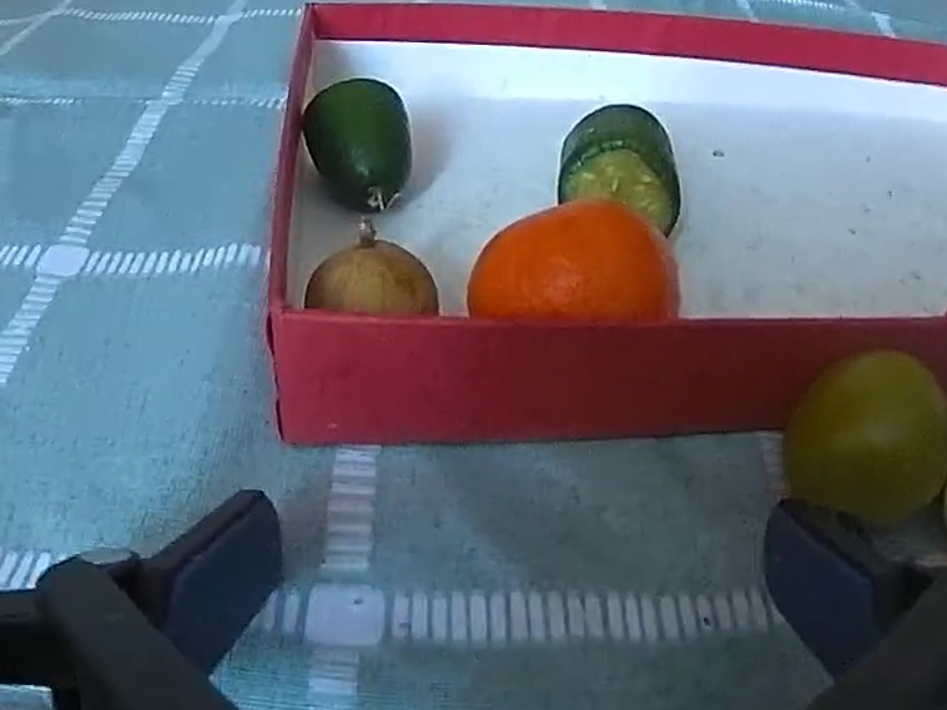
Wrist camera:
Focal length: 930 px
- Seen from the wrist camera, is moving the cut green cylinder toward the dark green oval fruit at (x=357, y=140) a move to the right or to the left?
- Left.
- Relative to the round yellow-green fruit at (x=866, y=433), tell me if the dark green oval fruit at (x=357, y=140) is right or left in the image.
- Left.
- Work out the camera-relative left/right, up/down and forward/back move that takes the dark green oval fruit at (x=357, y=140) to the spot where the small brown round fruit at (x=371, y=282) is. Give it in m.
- Right: 0.014 metres, down: 0.039 metres, back: 0.061 metres.
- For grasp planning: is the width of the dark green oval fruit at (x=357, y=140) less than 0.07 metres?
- Yes.
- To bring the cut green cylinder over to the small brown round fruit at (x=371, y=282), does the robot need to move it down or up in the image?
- Down.
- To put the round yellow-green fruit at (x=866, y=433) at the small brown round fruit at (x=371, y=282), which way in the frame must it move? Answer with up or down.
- Up.
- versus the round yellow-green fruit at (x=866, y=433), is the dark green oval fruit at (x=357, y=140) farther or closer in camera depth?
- Farther.
